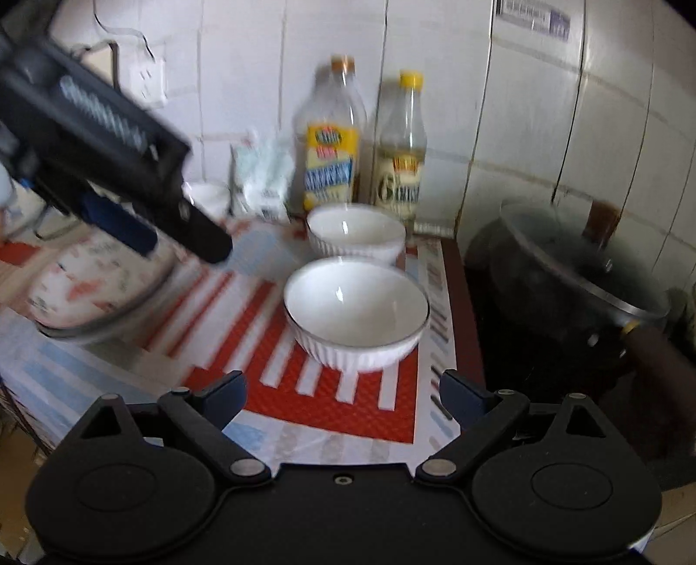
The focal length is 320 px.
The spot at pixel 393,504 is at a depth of 0.048 m.
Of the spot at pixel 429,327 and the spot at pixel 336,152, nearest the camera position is the spot at pixel 429,327.
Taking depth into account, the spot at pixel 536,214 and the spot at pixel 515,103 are 0.173 m apart.
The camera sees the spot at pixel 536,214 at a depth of 0.358 m.
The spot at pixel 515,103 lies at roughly 0.353 m from the camera.
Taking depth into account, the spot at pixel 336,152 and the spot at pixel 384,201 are 0.093 m apart.
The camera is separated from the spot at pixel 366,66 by 0.372 m.
